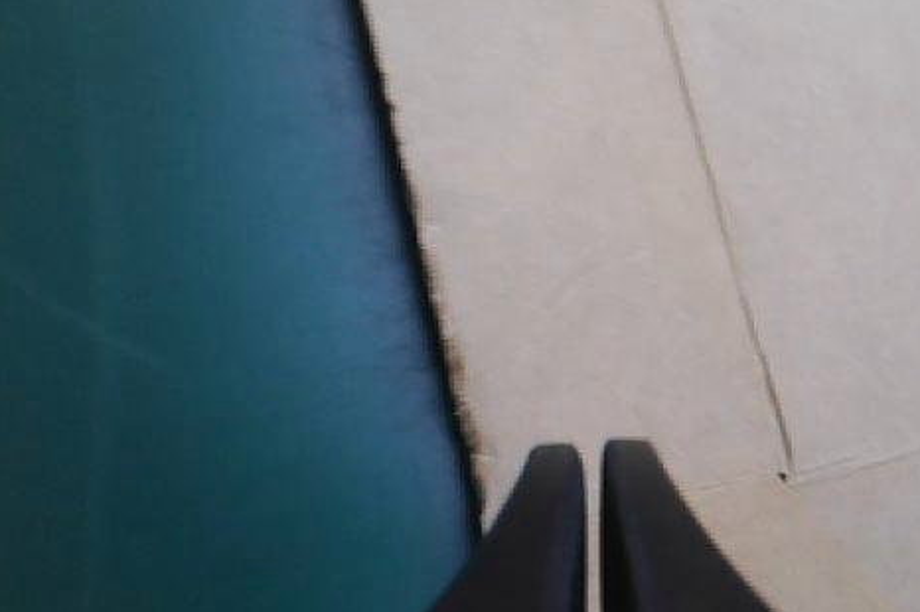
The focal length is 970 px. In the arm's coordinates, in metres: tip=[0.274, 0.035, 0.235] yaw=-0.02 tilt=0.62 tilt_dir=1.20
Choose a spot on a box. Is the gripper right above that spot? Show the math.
Box: at (851, 129)
Spot straight below the gripper: (458, 493)
Gap right in the image: about 0.136 m
Gap up in the image: about 0.118 m
Image right, in the arm's axes = (cos(yaw), sin(yaw)) = (cos(-0.02), sin(-0.02)) = (1.000, -0.020)
Image up, in the arm's axes = (-sin(yaw), cos(yaw)) = (0.020, 1.000)
Move = gap right * image right + gap up * image up = 0.136 * (1.000, -0.020) + 0.118 * (0.020, 1.000) = (0.138, 0.115) m
New position = tip + move = (0.274, 0.035) + (0.138, 0.115) = (0.412, 0.150) m
Length of the move = sqrt(0.138^2 + 0.115^2) = 0.180 m
Lined up (within 0.02 m)? 0.180 >= 0.02, so no
